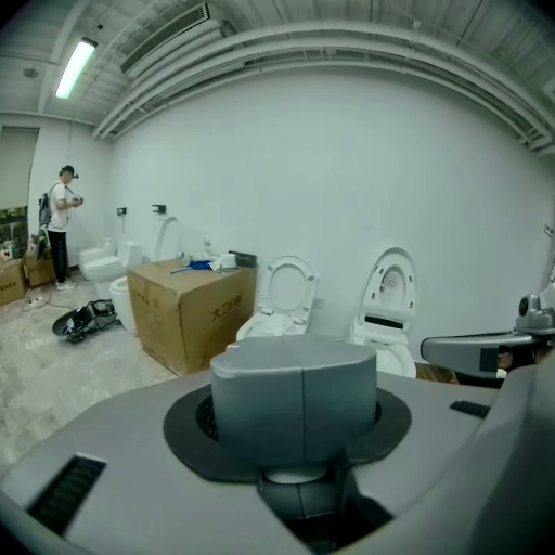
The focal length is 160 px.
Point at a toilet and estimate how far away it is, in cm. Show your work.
Pixel: (288, 284)
Edge pixels: (259, 294), (309, 317)
Span in the image = √((309 - 259)² + (317 - 294)²) = 55 px
Actual span ≈ 36.9 cm
Distance from the camera = focal length · actual span / span in the image = 160 · 36.9 / 55 = 107.3 cm
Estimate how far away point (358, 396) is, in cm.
5.3
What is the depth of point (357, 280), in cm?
121.2
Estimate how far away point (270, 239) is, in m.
1.317
